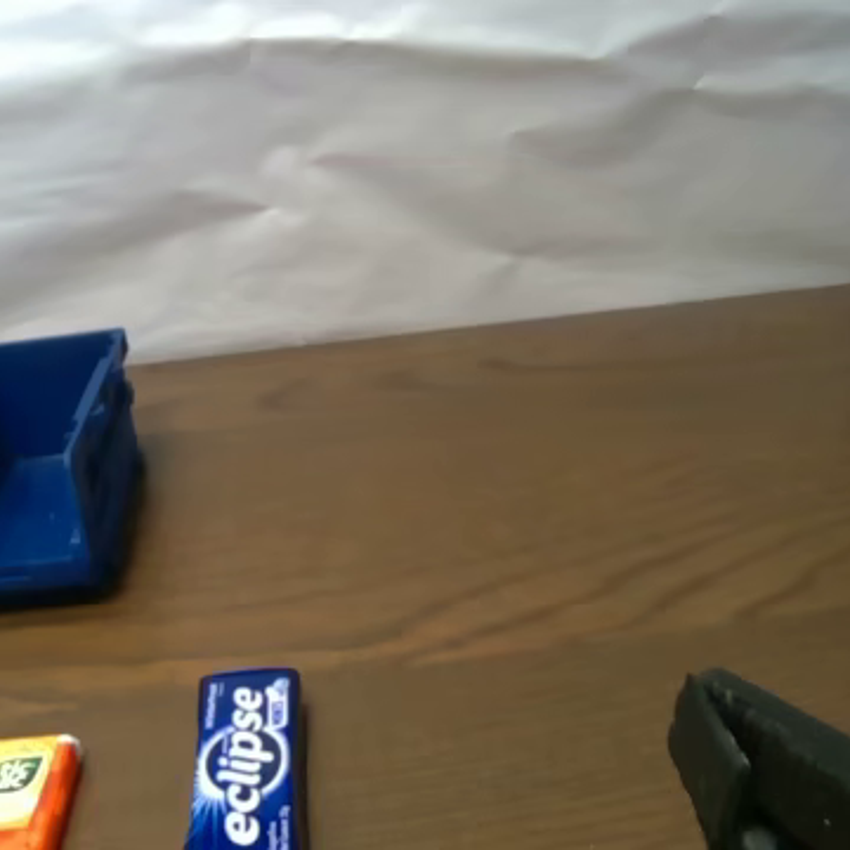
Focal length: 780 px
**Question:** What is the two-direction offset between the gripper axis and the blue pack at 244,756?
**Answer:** left: 2.9 cm and down: 15.0 cm

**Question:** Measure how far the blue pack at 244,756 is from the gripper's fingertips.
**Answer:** roughly 18.7 cm

